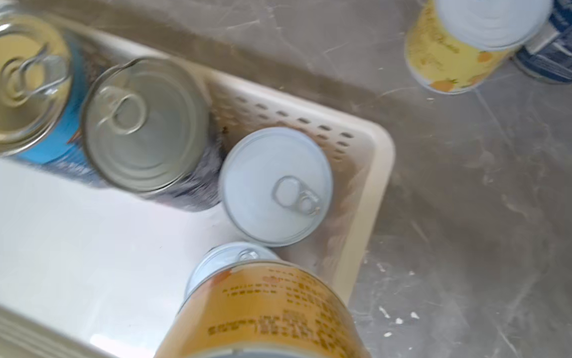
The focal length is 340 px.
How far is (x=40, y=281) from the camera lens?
0.271 meters

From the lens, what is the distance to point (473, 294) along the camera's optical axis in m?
0.280

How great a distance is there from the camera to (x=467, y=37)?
254mm

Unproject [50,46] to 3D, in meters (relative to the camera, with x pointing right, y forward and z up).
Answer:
(-0.139, 0.194, 0.072)

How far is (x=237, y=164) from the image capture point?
0.233 meters

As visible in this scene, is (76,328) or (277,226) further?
(76,328)

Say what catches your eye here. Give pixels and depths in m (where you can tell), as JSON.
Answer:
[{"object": "orange-labelled can", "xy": [262, 326]}, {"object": "yellow short can", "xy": [475, 13], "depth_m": 0.258}, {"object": "white-lidded short can", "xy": [275, 185], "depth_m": 0.231}]

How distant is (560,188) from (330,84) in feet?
0.659

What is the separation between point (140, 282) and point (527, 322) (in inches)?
12.38

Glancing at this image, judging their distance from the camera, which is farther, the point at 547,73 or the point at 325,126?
the point at 547,73

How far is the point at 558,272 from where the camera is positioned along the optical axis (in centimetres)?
28.5

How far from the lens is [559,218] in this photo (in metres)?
0.294

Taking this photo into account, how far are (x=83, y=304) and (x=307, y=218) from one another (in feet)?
0.687

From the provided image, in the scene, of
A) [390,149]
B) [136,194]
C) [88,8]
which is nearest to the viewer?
[136,194]

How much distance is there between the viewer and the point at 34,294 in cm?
26.9

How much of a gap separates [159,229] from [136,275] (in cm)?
4.2

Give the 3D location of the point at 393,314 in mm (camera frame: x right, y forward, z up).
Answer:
(86, 276, -103)

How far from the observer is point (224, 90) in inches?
9.01
